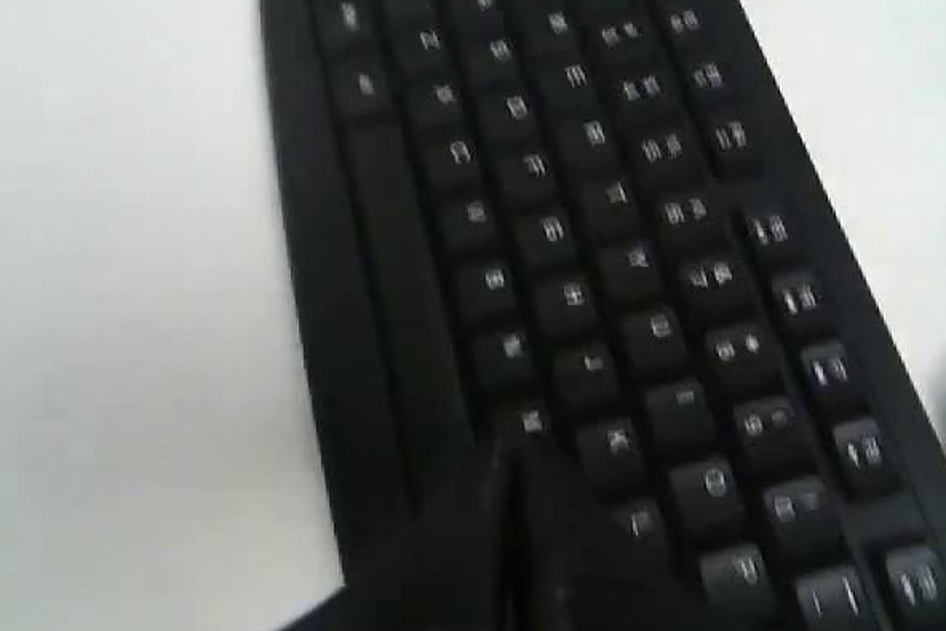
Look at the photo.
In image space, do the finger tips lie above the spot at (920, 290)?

no

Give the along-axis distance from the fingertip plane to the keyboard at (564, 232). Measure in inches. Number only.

4

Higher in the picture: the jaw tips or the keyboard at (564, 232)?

the keyboard at (564, 232)

